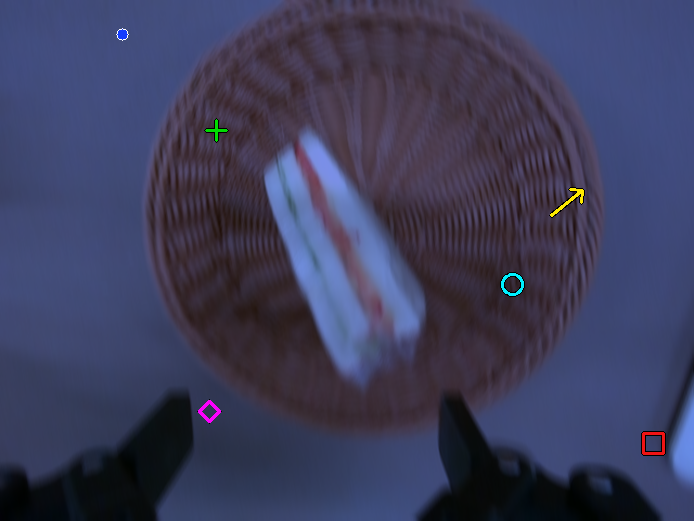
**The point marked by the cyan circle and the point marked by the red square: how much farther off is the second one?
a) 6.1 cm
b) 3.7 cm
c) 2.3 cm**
a

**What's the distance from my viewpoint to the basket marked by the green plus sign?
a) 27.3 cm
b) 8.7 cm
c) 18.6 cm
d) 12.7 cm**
a

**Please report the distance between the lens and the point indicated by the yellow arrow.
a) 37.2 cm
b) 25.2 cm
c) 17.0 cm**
b

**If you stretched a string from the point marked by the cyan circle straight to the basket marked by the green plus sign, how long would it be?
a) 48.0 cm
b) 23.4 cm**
b

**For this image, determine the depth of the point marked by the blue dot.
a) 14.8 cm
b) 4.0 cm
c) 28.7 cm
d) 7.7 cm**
c

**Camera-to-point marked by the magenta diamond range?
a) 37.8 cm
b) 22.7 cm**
a

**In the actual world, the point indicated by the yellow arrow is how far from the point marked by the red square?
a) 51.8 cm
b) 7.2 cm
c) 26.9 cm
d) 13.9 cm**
c

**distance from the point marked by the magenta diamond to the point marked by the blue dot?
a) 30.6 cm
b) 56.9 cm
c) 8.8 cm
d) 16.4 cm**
a

